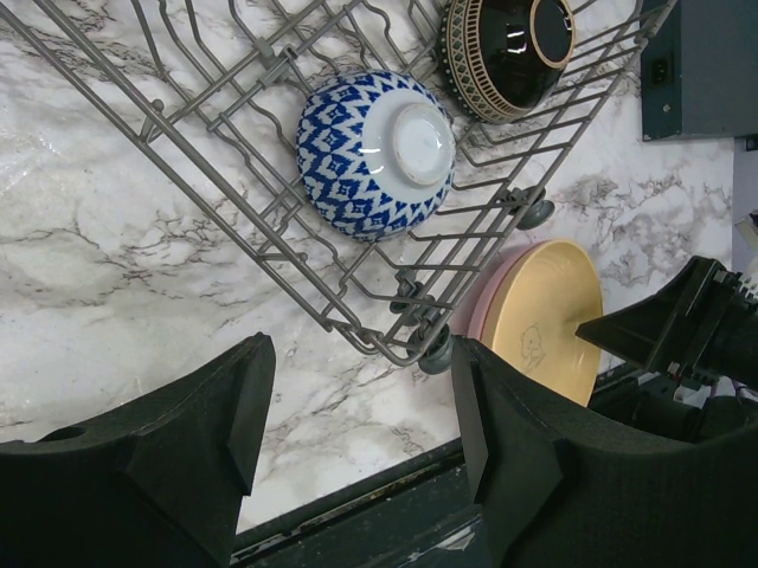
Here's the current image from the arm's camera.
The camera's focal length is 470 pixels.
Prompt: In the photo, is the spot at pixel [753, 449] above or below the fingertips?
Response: Below.

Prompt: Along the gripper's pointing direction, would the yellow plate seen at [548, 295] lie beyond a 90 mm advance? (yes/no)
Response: Yes.

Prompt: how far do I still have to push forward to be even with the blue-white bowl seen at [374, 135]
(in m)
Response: 0.160 m.

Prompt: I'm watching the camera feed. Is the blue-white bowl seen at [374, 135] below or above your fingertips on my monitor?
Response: Above.

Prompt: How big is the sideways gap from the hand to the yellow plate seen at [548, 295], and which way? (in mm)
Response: Right: 163 mm.

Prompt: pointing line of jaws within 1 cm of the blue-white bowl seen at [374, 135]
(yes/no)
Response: No.

